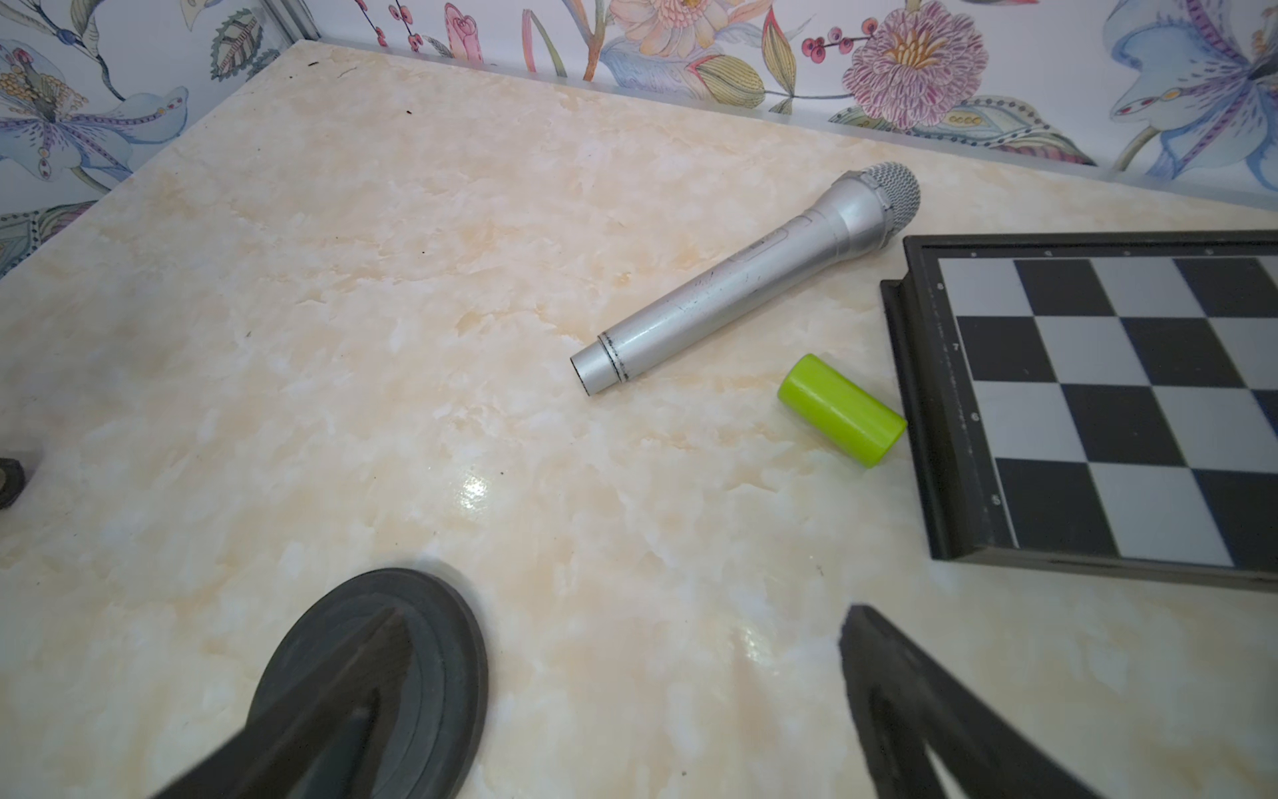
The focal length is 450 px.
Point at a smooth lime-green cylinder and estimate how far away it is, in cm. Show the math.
Pixel: (840, 411)
Opposite edges: (824, 434), (857, 387)
Size in the image = sqrt((857 - 824)^2 + (434 - 387)^2) = 57 px
Real size: about 2.9 cm
Depth = focal length * real size / size in the image = 450 * 2.9 / 57 = 22.9 cm
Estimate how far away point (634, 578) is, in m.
0.235
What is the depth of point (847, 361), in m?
0.275
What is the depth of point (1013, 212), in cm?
30.8
